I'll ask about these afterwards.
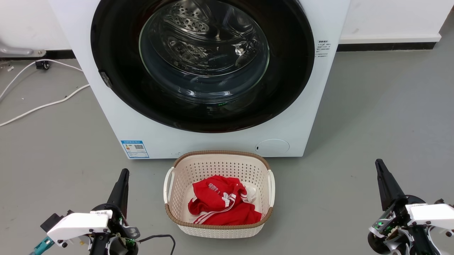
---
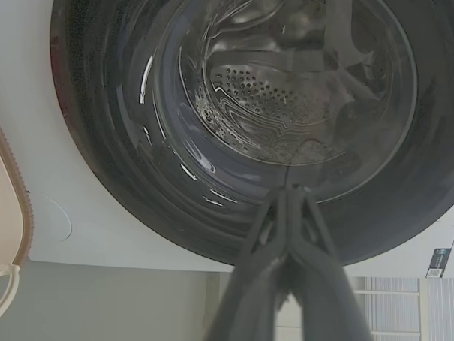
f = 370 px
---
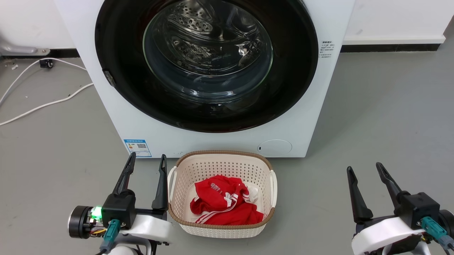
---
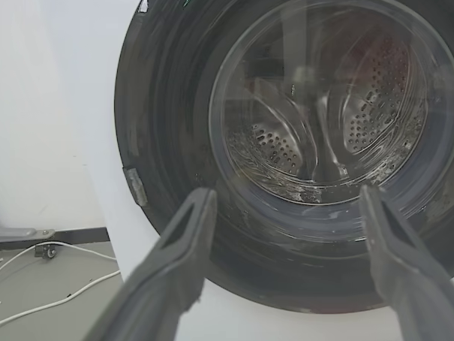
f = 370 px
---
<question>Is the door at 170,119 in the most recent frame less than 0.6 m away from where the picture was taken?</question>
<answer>Yes</answer>
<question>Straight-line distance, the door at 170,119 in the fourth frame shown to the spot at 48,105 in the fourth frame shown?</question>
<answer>Approximately 0.787 m</answer>
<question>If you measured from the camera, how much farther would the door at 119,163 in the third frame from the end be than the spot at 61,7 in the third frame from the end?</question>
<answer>Approximately 0.091 m</answer>
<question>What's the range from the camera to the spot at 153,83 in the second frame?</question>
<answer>Approximately 0.478 m</answer>
